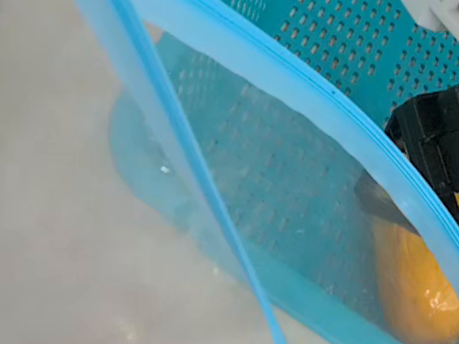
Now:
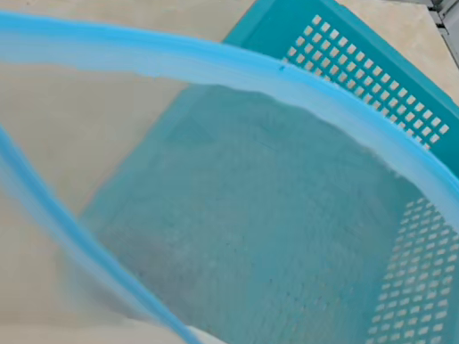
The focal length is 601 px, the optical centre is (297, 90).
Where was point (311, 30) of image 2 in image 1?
out of view
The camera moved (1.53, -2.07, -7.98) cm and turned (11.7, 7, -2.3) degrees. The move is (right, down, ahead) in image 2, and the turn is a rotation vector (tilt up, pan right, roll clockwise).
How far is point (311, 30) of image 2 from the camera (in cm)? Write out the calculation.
Same point in image 1: out of view, so can't triangulate
Estimated depth ≈ 56.5 cm
